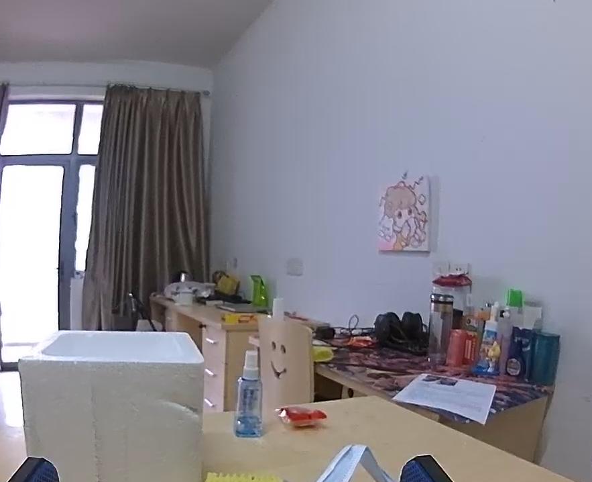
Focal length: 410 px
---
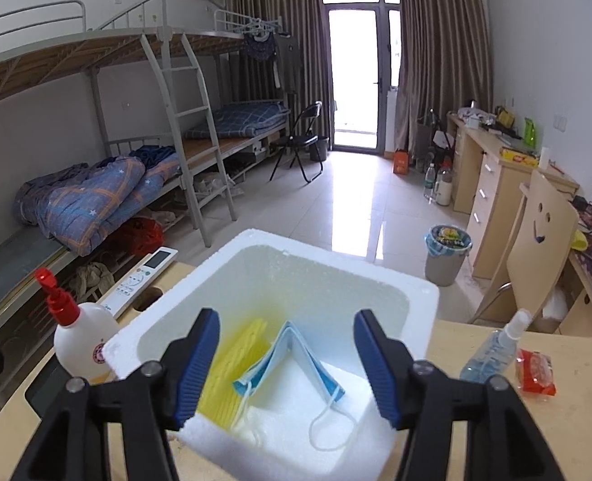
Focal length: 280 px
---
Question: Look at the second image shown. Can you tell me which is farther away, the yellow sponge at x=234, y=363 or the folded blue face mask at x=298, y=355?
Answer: The folded blue face mask.

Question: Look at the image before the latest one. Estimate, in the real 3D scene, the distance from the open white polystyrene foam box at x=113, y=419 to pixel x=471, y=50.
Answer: 1.64m.

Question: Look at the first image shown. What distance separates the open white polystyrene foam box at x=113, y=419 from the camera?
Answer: 0.32m.

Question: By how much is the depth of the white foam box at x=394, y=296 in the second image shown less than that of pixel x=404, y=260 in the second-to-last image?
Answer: 1.48m.

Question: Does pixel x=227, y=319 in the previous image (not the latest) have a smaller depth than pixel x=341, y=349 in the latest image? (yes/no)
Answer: No.

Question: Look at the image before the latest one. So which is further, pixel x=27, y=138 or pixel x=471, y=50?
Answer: Pixel x=27, y=138.

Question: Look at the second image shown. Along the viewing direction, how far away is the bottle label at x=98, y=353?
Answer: 0.20m.

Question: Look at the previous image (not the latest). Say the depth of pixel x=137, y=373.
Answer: 0.33m.

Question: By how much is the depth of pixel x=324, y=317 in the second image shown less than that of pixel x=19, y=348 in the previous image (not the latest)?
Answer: 2.87m.

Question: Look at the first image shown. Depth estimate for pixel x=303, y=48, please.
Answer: 2.50m.

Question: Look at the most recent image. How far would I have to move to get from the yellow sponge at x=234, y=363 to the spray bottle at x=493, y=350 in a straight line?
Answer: 0.26m.

